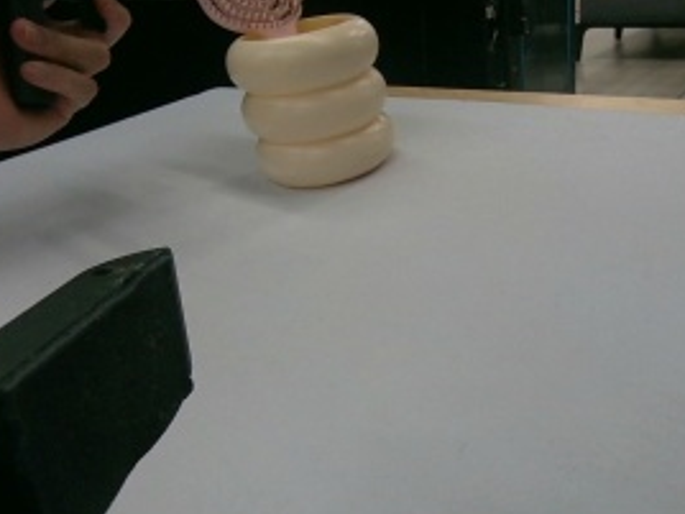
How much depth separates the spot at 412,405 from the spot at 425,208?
Approx. 0.138 meters
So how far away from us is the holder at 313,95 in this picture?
Approx. 0.366 meters
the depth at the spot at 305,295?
Approx. 0.279 meters
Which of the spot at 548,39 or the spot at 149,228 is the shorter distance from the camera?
The spot at 149,228
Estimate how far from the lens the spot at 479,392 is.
Approx. 0.194 meters
